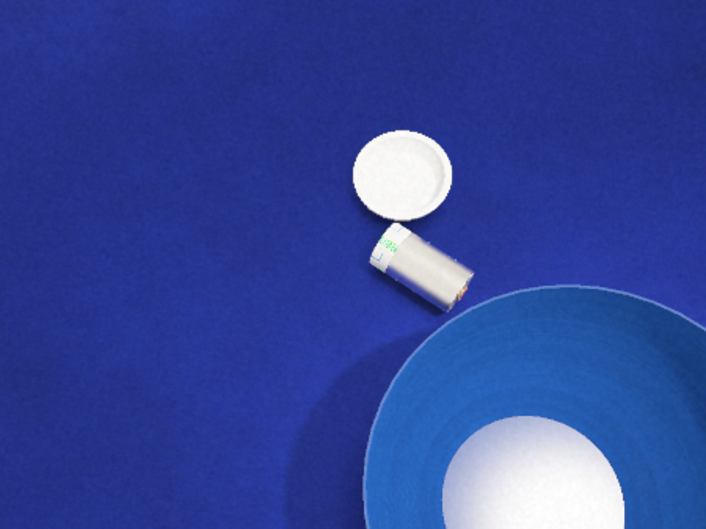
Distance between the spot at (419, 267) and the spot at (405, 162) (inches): 3
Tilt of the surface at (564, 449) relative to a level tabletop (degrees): 0
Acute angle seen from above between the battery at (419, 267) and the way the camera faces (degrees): 56
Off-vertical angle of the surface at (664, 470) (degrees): 40
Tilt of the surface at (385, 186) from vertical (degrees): 90
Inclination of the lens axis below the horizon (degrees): 69
